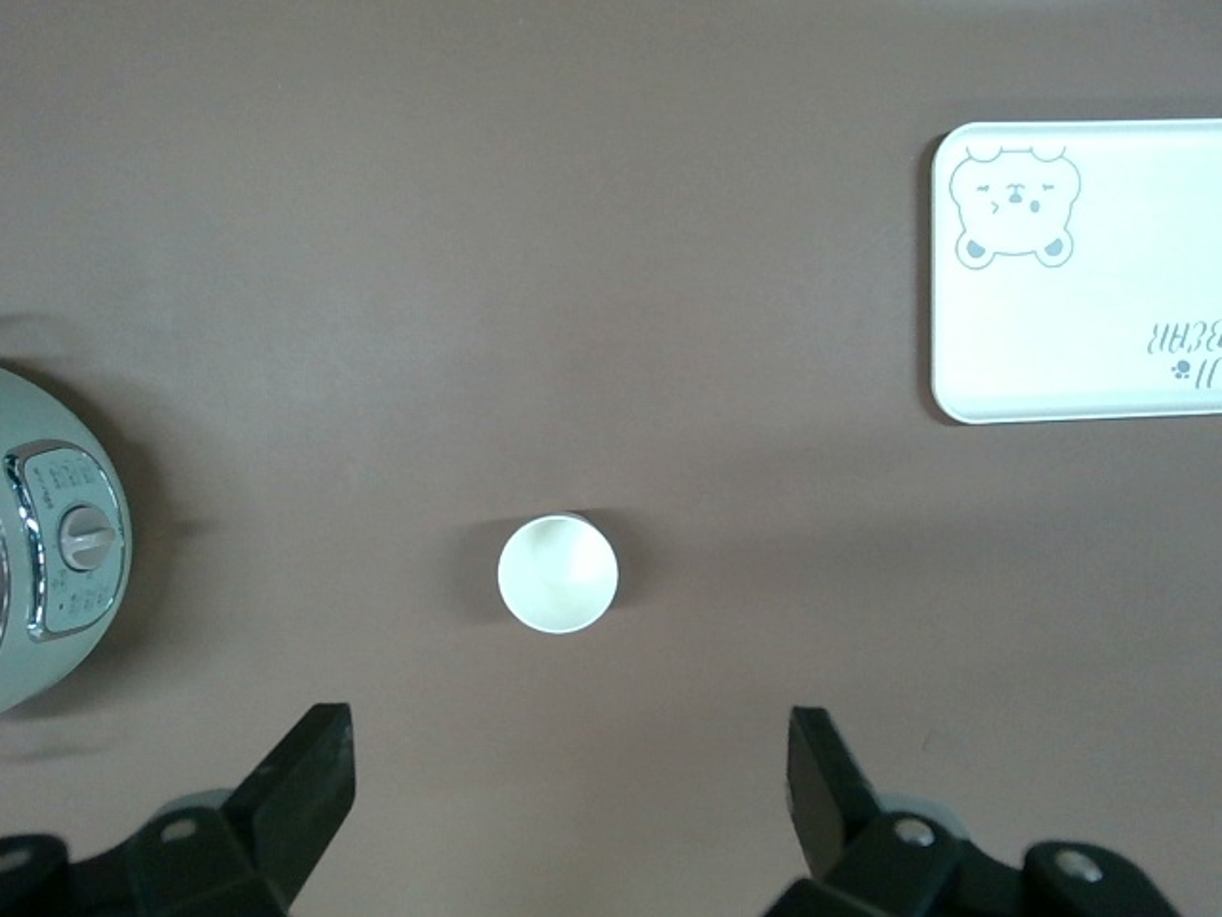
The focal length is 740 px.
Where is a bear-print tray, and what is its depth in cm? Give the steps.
Location: (1075, 247)
Opposite edges: (1076, 123), (1076, 417)
Size in pixels = 417 - 123 = 294 px
Physical size ~ 22.1 cm
Distance = focal length * physical size / size in pixels = 740 * 22.1 / 294 = 55.6 cm
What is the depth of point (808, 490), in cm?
56.7
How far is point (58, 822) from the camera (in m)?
0.55
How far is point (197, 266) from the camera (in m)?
0.52
